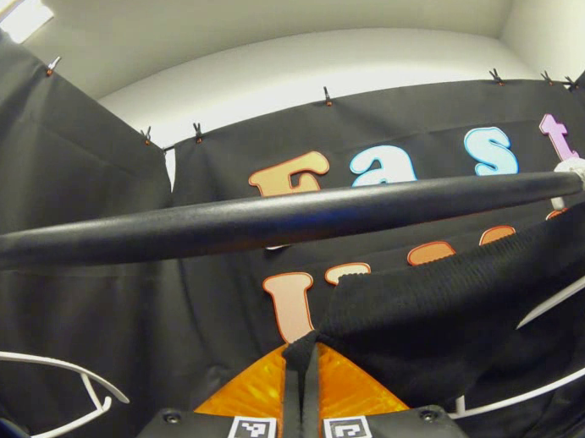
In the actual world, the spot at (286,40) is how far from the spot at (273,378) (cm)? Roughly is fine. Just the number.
249

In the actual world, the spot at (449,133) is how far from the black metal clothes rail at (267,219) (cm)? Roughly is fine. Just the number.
97

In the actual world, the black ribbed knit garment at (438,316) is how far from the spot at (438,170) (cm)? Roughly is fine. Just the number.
76

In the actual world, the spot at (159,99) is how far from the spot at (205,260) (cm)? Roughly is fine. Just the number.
183

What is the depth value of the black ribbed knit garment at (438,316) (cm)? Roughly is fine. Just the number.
14

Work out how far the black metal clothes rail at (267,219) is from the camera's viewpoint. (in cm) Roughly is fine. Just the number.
9

